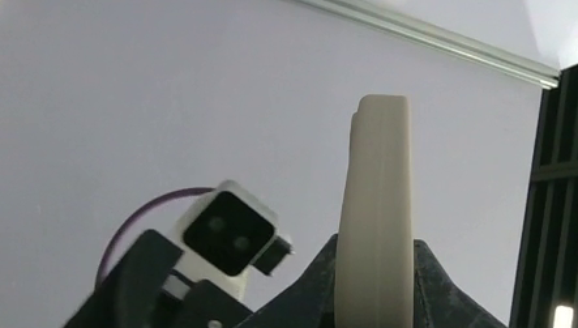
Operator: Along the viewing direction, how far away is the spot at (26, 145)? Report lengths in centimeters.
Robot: About 85.6 centimeters
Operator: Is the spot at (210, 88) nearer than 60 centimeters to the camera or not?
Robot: No
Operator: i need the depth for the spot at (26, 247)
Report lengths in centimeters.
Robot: About 84.2 centimeters
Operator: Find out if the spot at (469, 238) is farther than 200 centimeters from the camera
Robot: No
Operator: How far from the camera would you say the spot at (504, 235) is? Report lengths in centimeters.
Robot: About 100.3 centimeters
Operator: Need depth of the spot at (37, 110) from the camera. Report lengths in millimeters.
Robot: About 863 millimeters
